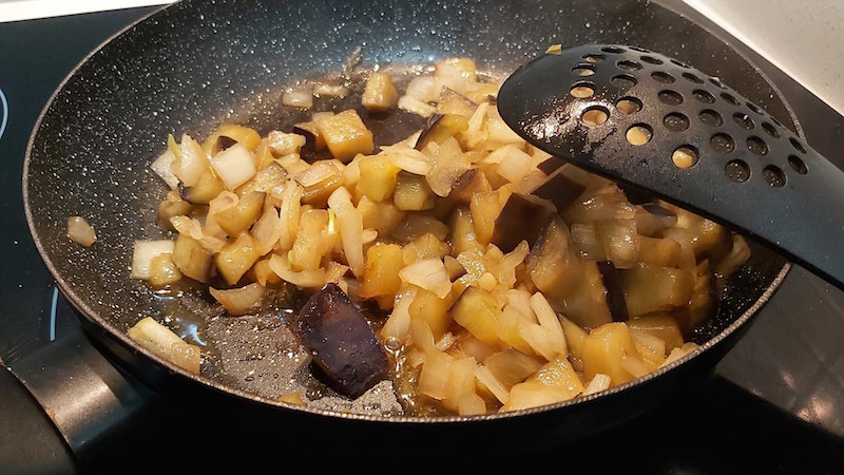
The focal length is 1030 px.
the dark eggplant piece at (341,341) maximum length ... 3.3 centimetres
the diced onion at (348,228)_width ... 0.8 centimetres
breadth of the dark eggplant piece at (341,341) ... 2.0 centimetres
